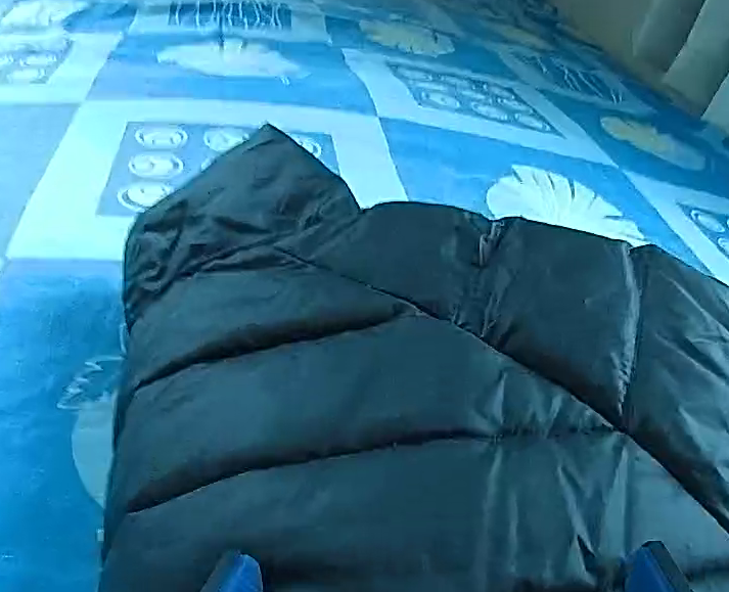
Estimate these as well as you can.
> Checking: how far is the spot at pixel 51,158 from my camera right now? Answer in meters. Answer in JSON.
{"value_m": 0.386}
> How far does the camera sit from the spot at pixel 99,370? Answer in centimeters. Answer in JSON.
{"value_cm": 26.0}
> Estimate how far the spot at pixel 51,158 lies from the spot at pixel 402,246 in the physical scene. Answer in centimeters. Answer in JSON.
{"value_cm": 31.0}
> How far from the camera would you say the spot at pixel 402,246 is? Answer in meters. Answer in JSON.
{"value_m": 0.191}
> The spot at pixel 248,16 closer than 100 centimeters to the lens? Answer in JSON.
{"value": true}
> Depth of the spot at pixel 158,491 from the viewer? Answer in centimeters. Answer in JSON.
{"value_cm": 14.1}
